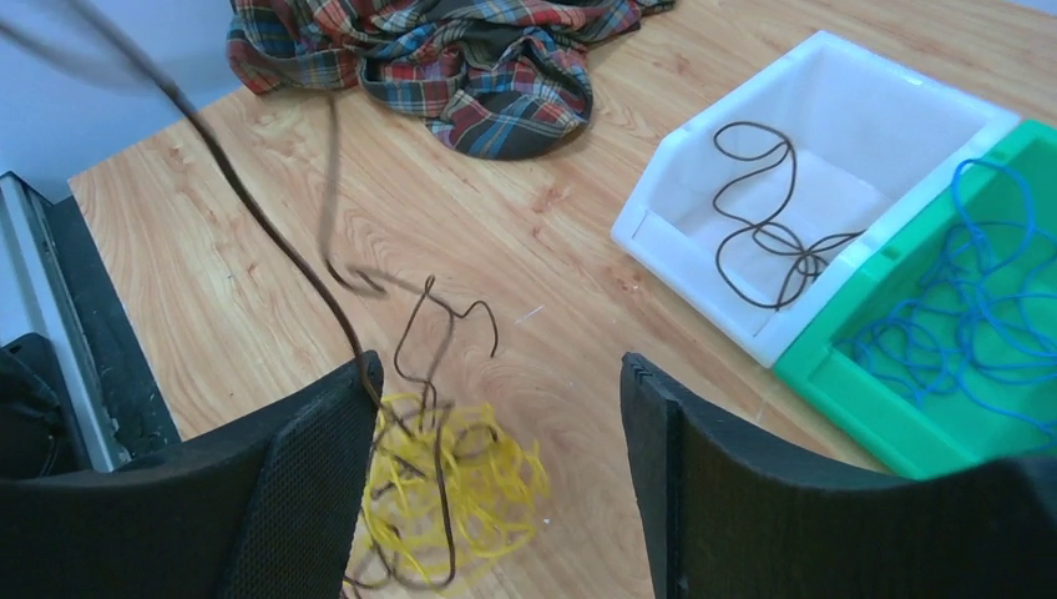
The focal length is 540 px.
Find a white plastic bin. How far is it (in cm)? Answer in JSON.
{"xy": [883, 127], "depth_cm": 32.7}
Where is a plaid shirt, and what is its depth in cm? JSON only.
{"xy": [471, 63], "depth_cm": 42.8}
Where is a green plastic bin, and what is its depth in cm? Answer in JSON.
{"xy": [930, 439], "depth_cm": 23.1}
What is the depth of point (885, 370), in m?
0.292
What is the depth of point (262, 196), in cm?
42.7
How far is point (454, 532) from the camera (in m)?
0.276
